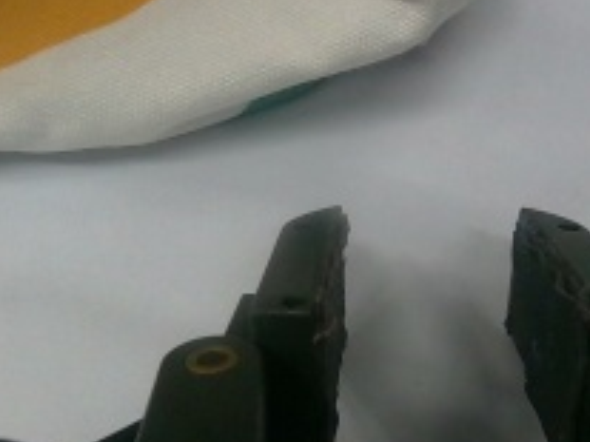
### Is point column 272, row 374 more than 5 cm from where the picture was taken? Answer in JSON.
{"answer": true}

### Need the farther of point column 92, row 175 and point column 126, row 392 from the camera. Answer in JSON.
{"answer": "point column 92, row 175"}

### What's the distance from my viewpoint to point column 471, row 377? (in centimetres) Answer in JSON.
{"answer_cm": 11.5}

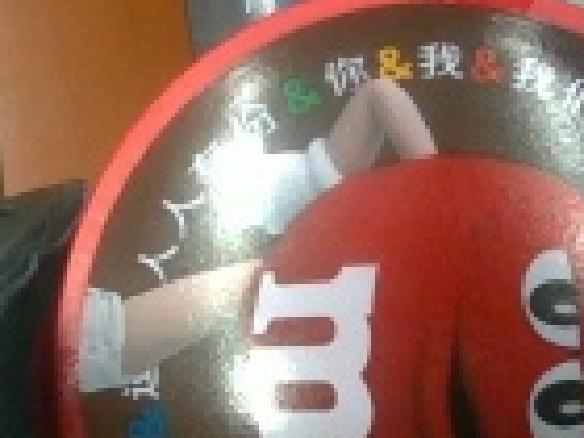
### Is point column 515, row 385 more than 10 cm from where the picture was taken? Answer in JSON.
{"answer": false}

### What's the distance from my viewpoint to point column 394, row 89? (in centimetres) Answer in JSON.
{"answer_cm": 7.8}

